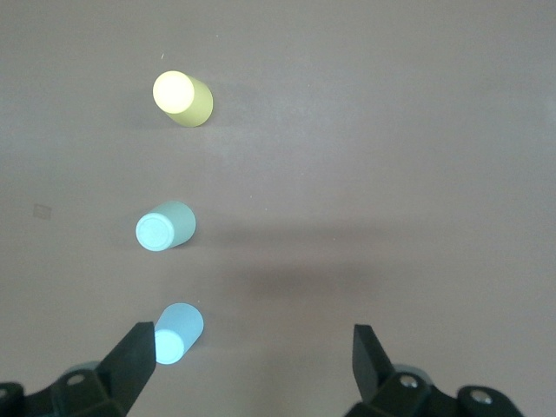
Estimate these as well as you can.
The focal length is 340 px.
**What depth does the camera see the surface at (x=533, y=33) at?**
516 millimetres.

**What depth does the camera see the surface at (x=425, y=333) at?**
582 millimetres.

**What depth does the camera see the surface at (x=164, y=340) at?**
497 millimetres.

